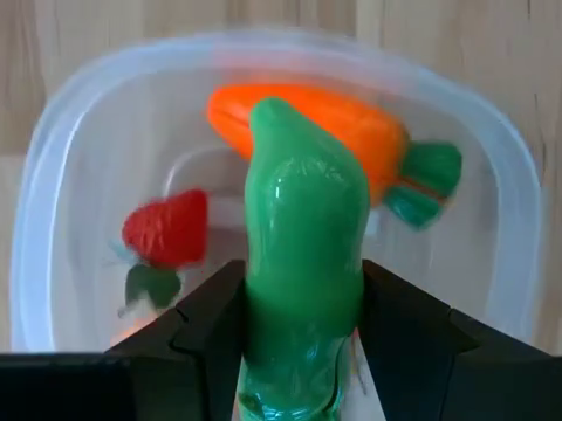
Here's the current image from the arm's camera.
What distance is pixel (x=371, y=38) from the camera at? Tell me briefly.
Roughly 158 mm from the viewpoint.
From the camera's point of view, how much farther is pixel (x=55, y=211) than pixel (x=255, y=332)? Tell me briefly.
82 mm farther.
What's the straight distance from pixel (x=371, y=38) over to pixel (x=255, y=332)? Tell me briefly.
About 130 mm.
